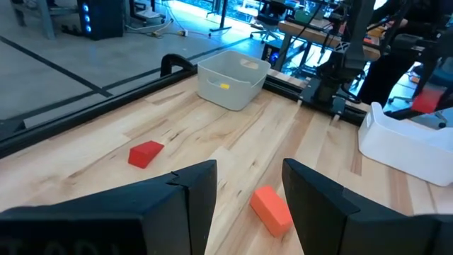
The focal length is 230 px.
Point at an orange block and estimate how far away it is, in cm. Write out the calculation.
Position in the image: (272, 208)
Edge pixels: (257, 189), (287, 231)
Span in the image = √((287 - 257)² + (231 - 189)²) = 52 px
Real span ≈ 6.8 cm
Depth = focal length · real span / span in the image = 230 · 6.8 / 52 = 30.1 cm
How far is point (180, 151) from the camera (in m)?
0.408
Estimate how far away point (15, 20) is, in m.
3.060
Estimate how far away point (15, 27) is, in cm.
287.8
